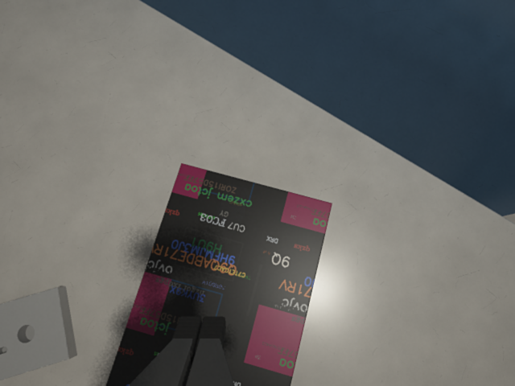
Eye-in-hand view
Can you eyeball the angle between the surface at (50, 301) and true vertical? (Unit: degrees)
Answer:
roughly 90°
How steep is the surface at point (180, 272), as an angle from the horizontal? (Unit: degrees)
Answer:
roughly 0°
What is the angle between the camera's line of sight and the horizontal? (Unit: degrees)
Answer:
roughly 77°
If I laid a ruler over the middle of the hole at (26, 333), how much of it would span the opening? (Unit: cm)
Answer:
roughly 1.7 cm
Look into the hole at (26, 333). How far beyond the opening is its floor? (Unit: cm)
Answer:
roughly 1.3 cm
